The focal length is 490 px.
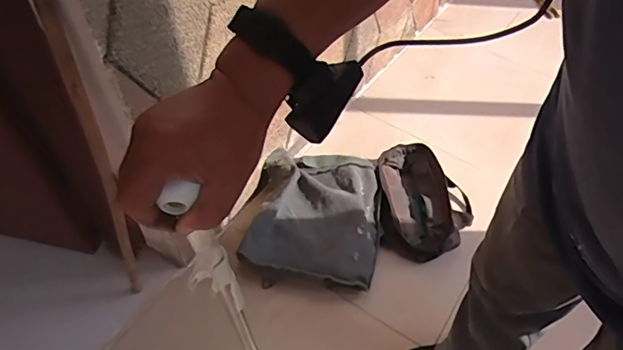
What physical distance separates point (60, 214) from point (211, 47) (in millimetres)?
555

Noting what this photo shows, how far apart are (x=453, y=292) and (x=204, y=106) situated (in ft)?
3.274

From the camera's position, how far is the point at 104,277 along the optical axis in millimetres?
1223

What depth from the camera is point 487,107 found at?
162.7cm

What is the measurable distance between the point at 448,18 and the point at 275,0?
1.691 metres

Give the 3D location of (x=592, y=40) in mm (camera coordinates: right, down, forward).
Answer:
(143, -69, 235)

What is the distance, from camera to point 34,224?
1.205 meters

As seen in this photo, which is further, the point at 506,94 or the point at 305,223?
the point at 506,94

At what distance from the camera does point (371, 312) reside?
3.824 ft

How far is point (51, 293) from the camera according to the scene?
1.174m

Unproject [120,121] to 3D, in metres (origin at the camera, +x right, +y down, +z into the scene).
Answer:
(-0.320, -0.090, 0.847)

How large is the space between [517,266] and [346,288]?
596 mm

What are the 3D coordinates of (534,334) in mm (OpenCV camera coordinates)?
(388, 279, 821)

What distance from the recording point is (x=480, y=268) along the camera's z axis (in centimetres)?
75.5

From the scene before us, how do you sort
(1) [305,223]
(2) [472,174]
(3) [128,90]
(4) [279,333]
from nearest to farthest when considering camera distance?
(3) [128,90], (4) [279,333], (1) [305,223], (2) [472,174]

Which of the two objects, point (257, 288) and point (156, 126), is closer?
point (156, 126)

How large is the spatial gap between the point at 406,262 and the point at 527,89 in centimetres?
82.0

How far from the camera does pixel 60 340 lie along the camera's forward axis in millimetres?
1154

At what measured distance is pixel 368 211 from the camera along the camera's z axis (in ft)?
4.325

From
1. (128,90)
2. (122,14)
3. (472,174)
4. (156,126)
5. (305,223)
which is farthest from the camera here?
(472,174)

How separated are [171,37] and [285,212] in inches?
22.63

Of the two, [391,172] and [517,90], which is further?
[517,90]

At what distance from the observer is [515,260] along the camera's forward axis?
650mm
